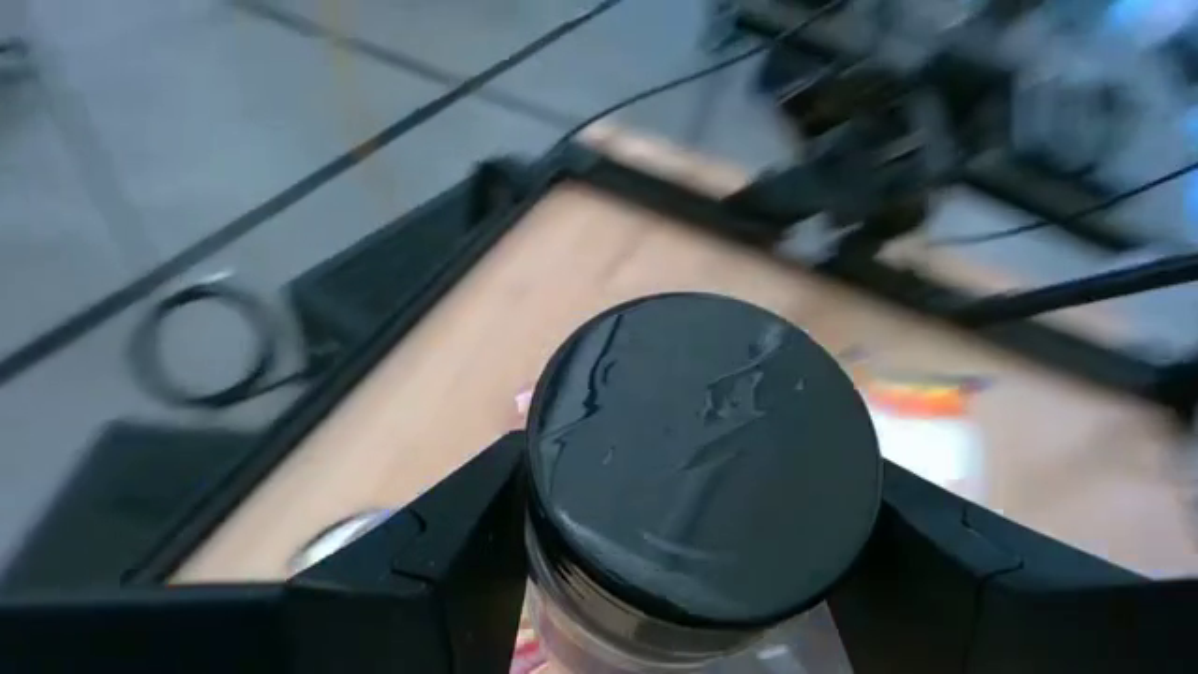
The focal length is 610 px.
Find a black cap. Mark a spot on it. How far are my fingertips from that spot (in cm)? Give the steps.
Where the fingertips would meet: pixel (660, 449), depth ≈ 11.0 cm
Black cap: pixel (704, 442), depth ≈ 7.2 cm
Ahead = object depth - fingertip depth = 7.2 - 11.0 = -3.8 cm
Right of the fingertips ≈ 0.2 cm
Down from the fingertips ≈ -0.7 cm
Straight-line distance = √(ahead² + right² + down²) = √((-3.8)² + 0.2² + (-0.7)²) = 3.9 cm
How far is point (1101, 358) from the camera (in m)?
0.670
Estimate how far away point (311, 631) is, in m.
0.039
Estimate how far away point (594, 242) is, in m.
0.673
